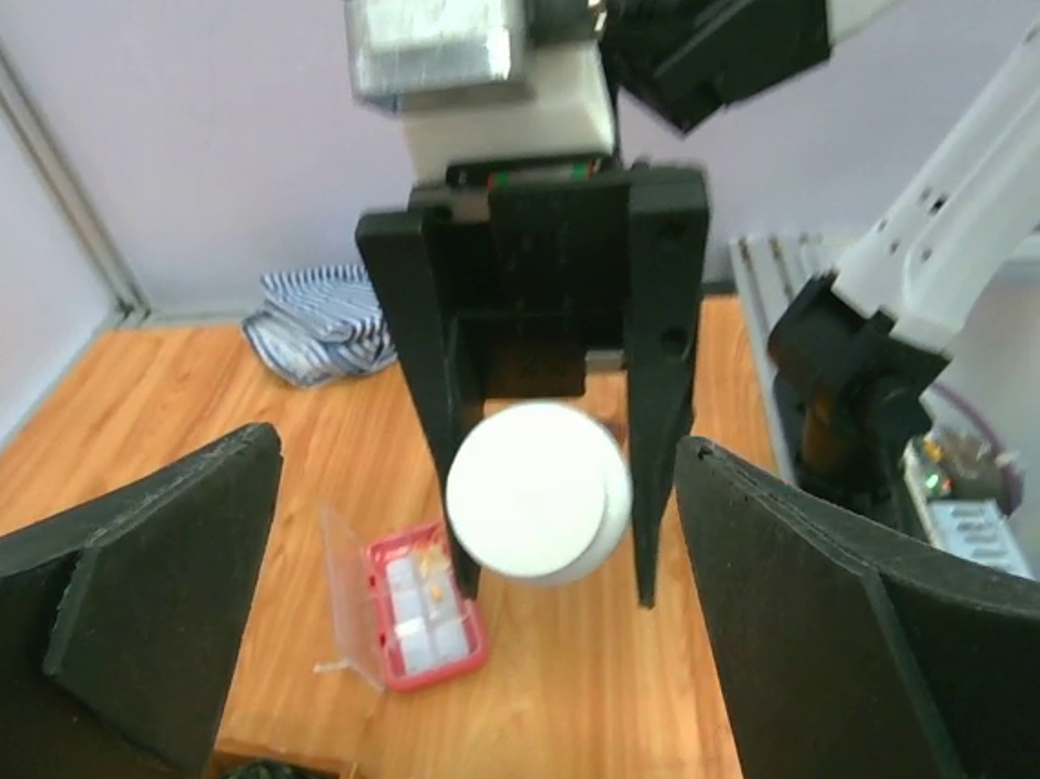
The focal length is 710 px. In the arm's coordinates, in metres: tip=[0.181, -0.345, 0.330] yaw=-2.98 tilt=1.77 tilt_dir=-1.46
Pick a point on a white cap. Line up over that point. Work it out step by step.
White cap: pixel (536, 474)
Where the gripper would land: (494, 540)
Offset right in the image ≈ 0.012 m
Offset up in the image ≈ 0.011 m
Image right, in the arm's axes = (cos(yaw), sin(yaw)) = (cos(-2.98), sin(-2.98)) = (-0.987, -0.161)
Image up, in the arm's axes = (-sin(yaw), cos(yaw)) = (0.161, -0.987)
Move = offset right × image right + offset up × image up = 0.012 × (-0.987, -0.161) + 0.011 × (0.161, -0.987) = (-0.010, -0.013) m
Target = tip + move = (0.181, -0.345) + (-0.010, -0.013) = (0.171, -0.358) m
Length of the move = √((-0.010)² + (-0.013)²) = 0.016 m
Lined up before moving (within 0.02 m)? 0.016 < 0.02, so yes
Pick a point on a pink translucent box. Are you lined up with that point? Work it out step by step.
Pink translucent box: pixel (410, 634)
Where the gripper would land: (494, 540)
Offset right in the image ≈ -0.105 m
Offset up in the image ≈ 0.144 m (as if seen from straight overhead; perspective puts the point's pixel below the landing spot)
Image right, in the arm's axes = (cos(yaw), sin(yaw)) = (cos(-2.98), sin(-2.98)) = (-0.987, -0.161)
Image up, in the arm's axes = (-sin(yaw), cos(yaw)) = (0.161, -0.987)
Move = offset right × image right + offset up × image up = -0.105 × (-0.987, -0.161) + 0.144 × (0.161, -0.987) = (0.127, -0.125) m
Target = tip + move = (0.181, -0.345) + (0.127, -0.125) = (0.308, -0.470) m
Length of the move = √(0.127² + (-0.125)²) = 0.178 m
Lined up (within 0.02 m)? 0.178 ≥ 0.02, so no
